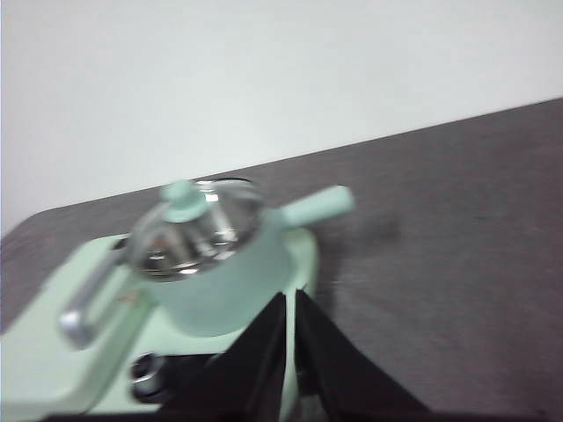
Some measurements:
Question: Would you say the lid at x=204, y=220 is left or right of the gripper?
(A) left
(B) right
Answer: (A) left

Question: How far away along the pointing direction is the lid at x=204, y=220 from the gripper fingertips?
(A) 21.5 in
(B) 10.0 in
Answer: (B) 10.0 in

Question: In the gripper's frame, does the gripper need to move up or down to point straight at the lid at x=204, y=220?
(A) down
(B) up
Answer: (A) down

